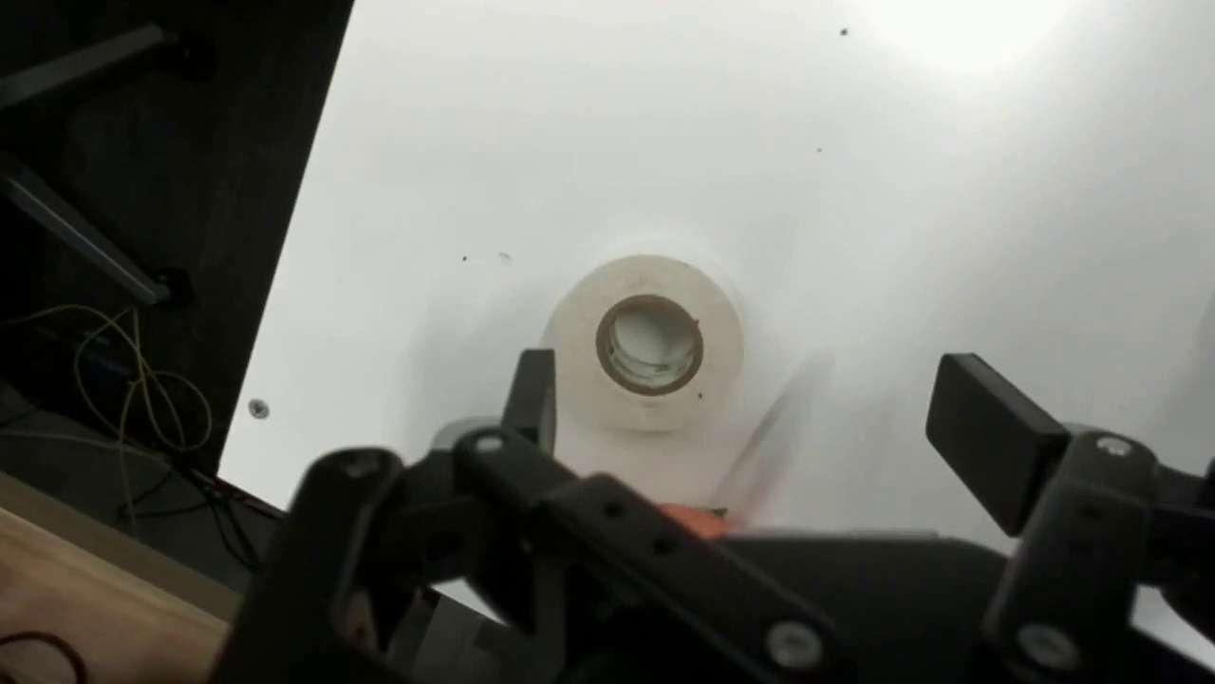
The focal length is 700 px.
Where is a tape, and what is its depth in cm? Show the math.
Pixel: (643, 335)
Edges: (548, 342), (742, 342)
Size in pixels = 742 - 548 = 194 px
Physical size ~ 5.7 cm
Distance = focal length * physical size / size in pixels = 700 * 5.7 / 194 = 20.6 cm
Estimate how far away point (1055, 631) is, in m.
0.07
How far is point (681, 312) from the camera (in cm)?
20.5
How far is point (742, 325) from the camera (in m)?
0.22
